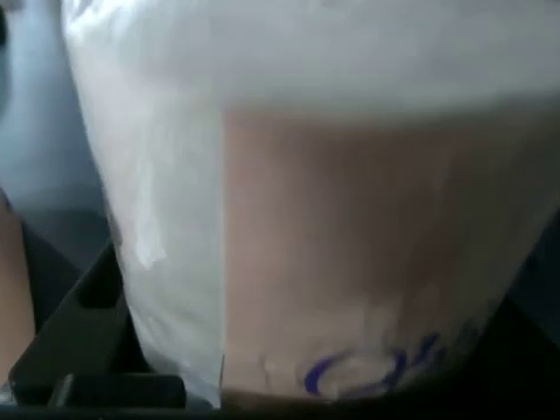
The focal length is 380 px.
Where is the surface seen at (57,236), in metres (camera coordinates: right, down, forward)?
(-0.163, 0.019, 0.266)

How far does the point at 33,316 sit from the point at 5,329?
3.4 cm

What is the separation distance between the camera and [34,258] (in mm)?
254

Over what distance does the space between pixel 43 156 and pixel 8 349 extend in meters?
0.19

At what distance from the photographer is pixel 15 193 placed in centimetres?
28.9

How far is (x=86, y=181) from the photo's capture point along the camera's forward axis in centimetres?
30.5

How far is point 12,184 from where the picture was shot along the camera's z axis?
29.4 centimetres

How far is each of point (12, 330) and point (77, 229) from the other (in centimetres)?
9.4

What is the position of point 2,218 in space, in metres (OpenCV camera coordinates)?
(-0.176, 0.006, 0.227)

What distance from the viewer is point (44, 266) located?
249 mm

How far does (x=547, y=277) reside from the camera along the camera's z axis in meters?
0.17

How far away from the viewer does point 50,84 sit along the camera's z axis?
0.39m

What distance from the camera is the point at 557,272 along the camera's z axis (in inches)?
6.40

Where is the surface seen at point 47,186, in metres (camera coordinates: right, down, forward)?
(-0.192, -0.020, 0.298)

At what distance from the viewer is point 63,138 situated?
0.34 meters
